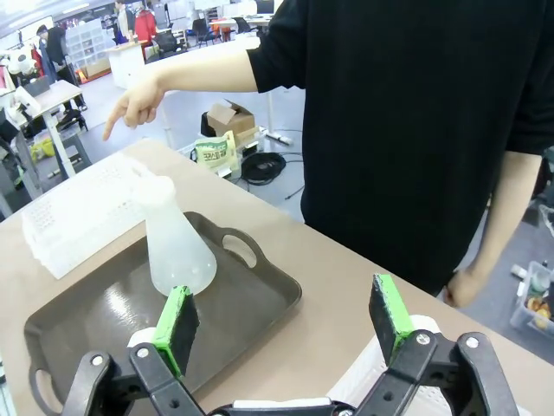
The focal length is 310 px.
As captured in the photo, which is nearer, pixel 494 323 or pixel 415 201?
pixel 415 201

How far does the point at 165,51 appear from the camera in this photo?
15.658 ft

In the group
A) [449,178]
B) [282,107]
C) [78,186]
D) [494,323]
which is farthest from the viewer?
[282,107]

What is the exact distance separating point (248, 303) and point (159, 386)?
1.204ft

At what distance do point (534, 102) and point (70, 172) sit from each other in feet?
8.236

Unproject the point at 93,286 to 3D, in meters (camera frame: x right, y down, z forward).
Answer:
(-0.308, 0.118, 0.452)

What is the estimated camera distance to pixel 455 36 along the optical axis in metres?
0.281

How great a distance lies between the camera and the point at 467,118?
0.323m

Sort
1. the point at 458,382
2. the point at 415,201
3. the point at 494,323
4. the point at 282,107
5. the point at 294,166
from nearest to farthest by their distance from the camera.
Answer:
the point at 458,382 → the point at 415,201 → the point at 494,323 → the point at 294,166 → the point at 282,107

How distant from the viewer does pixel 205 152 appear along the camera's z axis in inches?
81.04

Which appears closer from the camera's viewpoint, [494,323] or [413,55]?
[413,55]

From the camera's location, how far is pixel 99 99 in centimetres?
444.7

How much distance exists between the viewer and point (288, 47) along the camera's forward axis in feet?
1.477

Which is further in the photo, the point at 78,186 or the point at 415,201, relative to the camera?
the point at 78,186

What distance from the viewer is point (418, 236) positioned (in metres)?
0.449

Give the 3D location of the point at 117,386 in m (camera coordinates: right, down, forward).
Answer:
(-0.052, 0.056, 0.082)

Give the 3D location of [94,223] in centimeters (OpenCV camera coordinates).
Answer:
(-33.1, 1.4, 50.2)

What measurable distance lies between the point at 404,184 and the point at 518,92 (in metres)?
0.209

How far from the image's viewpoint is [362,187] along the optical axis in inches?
18.40

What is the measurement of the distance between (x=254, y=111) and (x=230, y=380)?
128.50 inches

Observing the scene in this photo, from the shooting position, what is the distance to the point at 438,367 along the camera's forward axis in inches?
3.25

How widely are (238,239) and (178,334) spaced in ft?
1.361

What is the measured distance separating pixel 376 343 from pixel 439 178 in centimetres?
23.1
